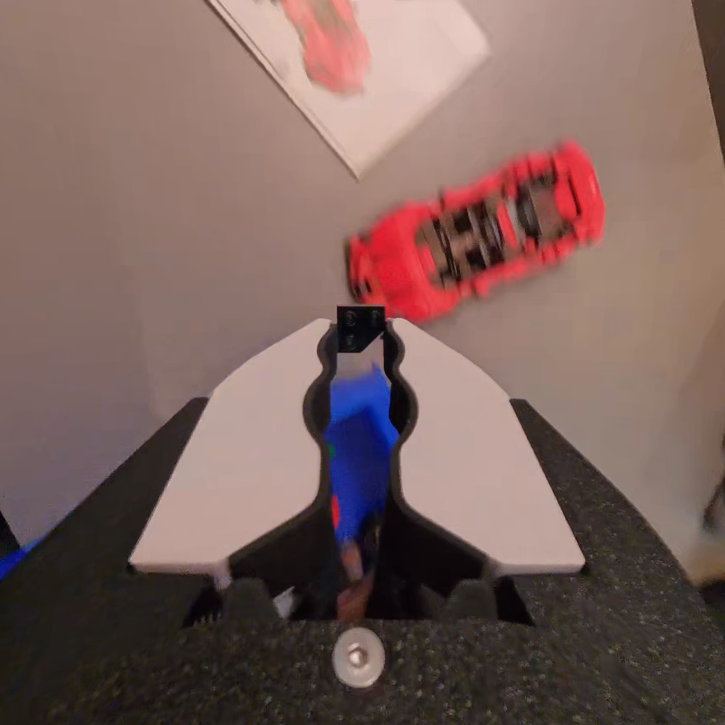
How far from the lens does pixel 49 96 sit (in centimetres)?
25.0

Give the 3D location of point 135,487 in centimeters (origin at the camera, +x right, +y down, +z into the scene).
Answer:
(-3.8, 2.1, 7.5)

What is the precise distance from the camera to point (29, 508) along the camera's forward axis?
0.280 meters

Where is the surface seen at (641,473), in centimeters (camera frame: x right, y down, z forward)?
(22.9, 9.0, 35.9)

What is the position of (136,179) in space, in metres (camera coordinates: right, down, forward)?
(-0.136, -0.112, 0.265)

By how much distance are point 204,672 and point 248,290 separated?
25.6 centimetres

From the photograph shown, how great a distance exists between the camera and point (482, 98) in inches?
11.59

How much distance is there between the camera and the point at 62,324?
269 millimetres

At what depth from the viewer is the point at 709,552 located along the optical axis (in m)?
0.382

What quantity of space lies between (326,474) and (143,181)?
261mm

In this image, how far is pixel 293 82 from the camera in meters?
0.272

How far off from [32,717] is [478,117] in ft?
1.122

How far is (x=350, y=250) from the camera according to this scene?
11.37 inches

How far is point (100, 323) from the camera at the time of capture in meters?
0.273

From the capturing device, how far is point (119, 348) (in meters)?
0.276
